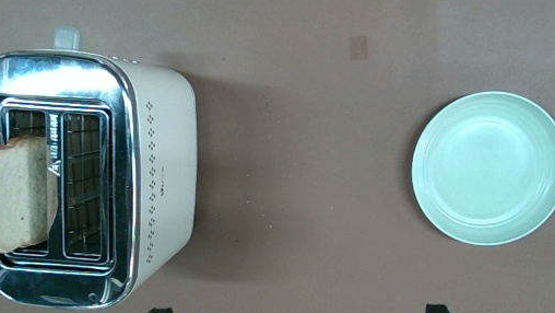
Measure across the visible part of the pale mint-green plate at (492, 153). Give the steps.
True span ≈ 19.8 cm
Edge pixels: (490, 92), (490, 244)
Apparent span = 244 - 92 = 152 px
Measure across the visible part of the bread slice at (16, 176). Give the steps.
True span ≈ 10.1 cm
Edge pixels: (16, 138), (16, 247)
Apparent span = 247 - 138 = 109 px
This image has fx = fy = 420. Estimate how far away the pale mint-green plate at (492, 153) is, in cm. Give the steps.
Depth = focal length * true span / apparent span = 420 * 19.8 / 152 = 54.7 cm
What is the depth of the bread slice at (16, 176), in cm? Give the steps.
Depth = focal length * true span / apparent span = 420 * 10.1 / 109 = 38.9 cm
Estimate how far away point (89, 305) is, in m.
0.415
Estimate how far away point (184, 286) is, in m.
0.595
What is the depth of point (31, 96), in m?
0.384
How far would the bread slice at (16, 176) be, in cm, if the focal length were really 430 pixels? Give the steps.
Depth = focal length * true span / apparent span = 430 * 10.1 / 109 = 39.8 cm
